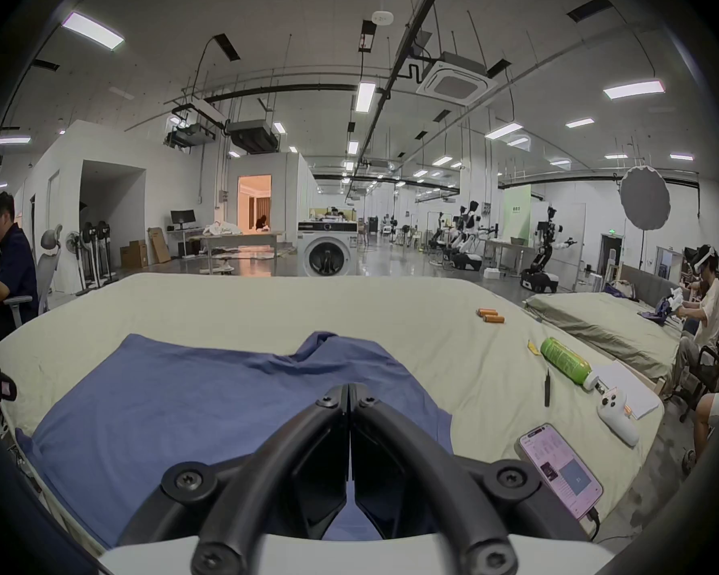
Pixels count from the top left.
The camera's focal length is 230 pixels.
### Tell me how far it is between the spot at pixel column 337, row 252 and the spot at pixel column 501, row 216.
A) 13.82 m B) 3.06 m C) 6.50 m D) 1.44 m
C) 6.50 m

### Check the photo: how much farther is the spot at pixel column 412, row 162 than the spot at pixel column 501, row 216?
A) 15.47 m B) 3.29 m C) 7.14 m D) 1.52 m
D) 1.52 m

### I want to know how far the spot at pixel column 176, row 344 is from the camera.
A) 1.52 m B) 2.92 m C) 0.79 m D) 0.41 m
D) 0.41 m

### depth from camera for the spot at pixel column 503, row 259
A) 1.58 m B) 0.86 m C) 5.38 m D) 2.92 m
C) 5.38 m

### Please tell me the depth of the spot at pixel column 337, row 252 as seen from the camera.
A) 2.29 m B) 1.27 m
A) 2.29 m

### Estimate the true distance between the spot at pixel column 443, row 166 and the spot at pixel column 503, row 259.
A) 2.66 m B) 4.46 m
B) 4.46 m

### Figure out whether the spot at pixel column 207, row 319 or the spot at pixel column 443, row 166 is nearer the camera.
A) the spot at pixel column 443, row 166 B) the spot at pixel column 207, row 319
B) the spot at pixel column 207, row 319

